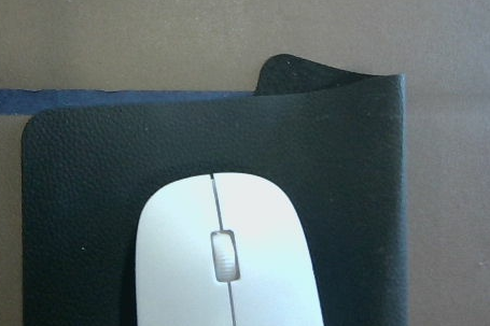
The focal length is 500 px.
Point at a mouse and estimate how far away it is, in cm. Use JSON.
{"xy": [225, 279], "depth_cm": 15.4}
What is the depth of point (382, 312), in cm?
17.4
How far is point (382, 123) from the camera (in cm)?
18.8
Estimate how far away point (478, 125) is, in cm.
21.2
